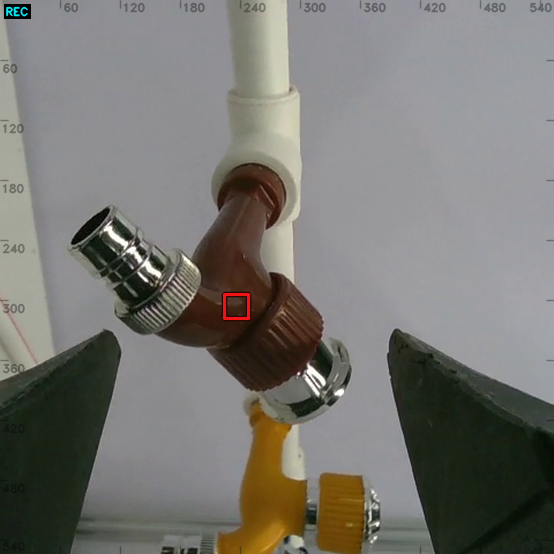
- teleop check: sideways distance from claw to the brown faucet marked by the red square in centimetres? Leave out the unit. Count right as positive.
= -0.4
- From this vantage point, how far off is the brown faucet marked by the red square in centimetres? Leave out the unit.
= 12.9
